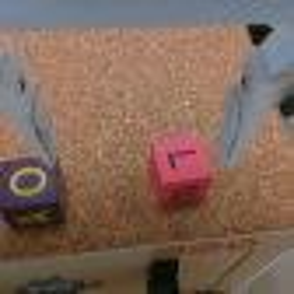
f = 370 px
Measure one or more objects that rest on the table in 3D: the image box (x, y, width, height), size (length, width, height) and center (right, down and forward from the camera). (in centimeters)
- pink letter cube: [150, 136, 64, 67]; [3.8, 3.4, 3.5]; [2.2, 1.8, 25.9] cm

